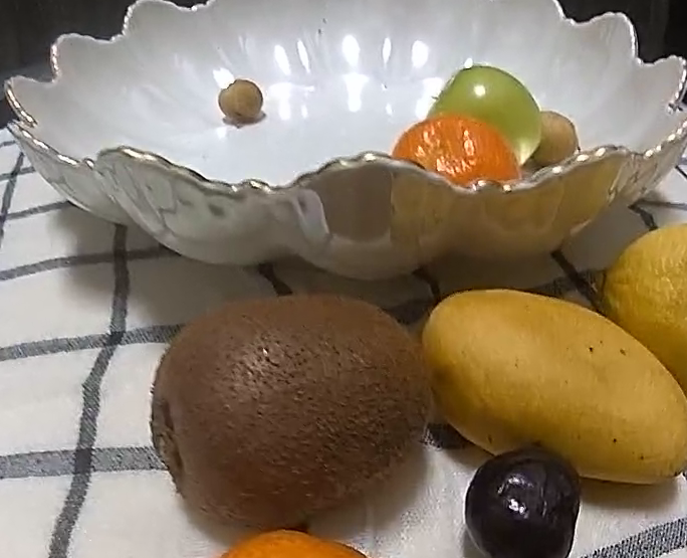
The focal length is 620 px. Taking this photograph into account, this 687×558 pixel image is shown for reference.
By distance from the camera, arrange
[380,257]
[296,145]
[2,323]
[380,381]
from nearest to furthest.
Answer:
[380,381] → [380,257] → [2,323] → [296,145]

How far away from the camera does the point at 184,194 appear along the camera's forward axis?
0.158 m

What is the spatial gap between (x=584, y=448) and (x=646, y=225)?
0.519ft

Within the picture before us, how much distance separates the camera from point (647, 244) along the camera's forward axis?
6.59 inches

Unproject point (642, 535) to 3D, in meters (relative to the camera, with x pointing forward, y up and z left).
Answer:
(0.137, -0.061, -0.080)

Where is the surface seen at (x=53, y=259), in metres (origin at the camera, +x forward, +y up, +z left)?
(0.239, 0.012, 0.119)

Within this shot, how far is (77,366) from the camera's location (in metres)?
0.187

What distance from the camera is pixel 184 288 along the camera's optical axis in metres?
0.219

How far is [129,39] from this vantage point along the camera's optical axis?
31.1 centimetres

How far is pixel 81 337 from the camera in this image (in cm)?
19.8

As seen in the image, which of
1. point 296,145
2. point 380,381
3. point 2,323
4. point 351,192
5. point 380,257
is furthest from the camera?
point 296,145

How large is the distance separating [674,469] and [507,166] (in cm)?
11.8

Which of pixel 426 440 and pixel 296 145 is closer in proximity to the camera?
pixel 426 440

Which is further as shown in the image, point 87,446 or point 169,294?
point 169,294

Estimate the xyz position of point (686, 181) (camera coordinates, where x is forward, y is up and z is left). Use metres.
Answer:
(0.293, 0.062, -0.182)

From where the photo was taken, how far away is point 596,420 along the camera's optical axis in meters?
0.135

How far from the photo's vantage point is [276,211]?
0.161 meters

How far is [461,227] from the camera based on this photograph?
16.8 centimetres

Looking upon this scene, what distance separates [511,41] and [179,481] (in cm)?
30.5

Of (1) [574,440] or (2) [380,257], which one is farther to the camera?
(2) [380,257]

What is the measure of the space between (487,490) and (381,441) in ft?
0.086

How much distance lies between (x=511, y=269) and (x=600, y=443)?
99 millimetres

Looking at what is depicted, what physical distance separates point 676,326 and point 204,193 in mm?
131
